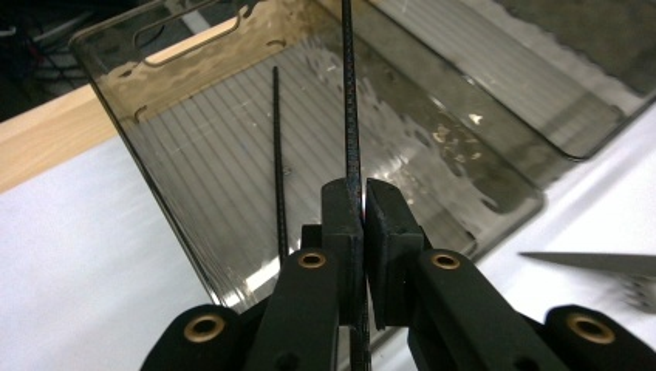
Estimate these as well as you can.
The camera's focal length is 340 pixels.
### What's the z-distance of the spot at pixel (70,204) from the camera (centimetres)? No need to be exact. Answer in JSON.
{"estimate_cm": 25}

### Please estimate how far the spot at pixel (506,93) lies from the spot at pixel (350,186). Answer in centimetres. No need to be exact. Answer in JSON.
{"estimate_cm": 25}

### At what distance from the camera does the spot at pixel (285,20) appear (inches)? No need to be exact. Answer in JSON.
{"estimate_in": 12}

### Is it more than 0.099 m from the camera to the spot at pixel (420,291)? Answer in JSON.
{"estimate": false}

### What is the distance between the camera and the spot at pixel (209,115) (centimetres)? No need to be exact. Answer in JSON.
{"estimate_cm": 28}

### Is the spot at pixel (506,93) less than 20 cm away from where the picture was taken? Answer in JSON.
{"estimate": false}

